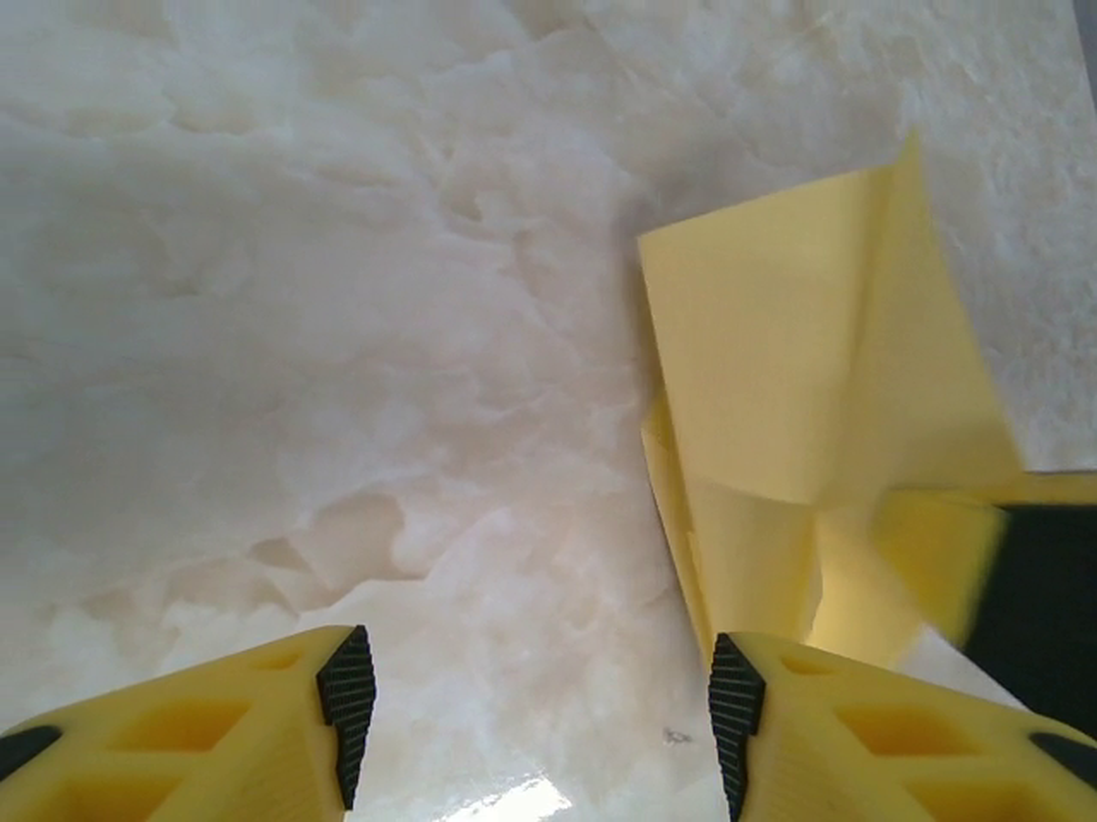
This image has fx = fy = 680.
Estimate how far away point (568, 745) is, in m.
0.203
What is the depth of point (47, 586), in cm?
14.5
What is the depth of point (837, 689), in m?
0.072
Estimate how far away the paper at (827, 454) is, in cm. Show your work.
Real span ≈ 14.0 cm
Edges: (747, 204), (894, 659)
Span in the image = √((894 - 747)² + (659 - 204)²) = 478 px
Depth = focal length × real span / span in the image = 680 × 14.0 / 478 = 19.9 cm
